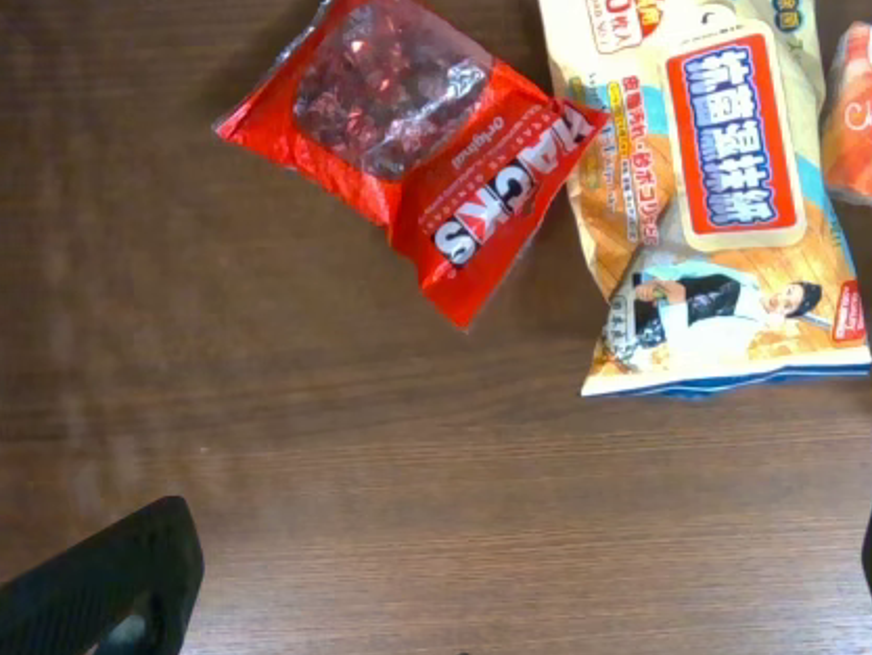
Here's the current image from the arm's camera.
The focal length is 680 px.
[request] Figure out the three-component gripper-frame offset to the red snack bag at (389, 109). [cm] Write numbers in words.
[reply] Six centimetres to the left; one centimetre up; twenty-three centimetres forward
